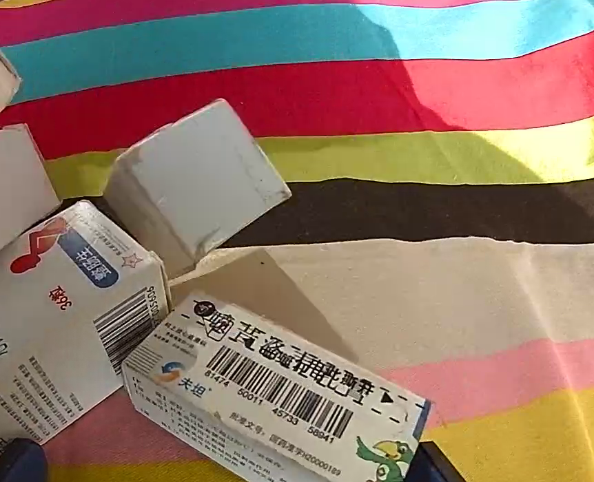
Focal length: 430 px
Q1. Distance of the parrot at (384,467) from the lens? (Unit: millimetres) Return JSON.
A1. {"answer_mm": 84}

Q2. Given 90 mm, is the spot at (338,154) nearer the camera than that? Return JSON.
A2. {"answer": false}

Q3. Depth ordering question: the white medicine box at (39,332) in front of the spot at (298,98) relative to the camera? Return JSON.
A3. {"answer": true}

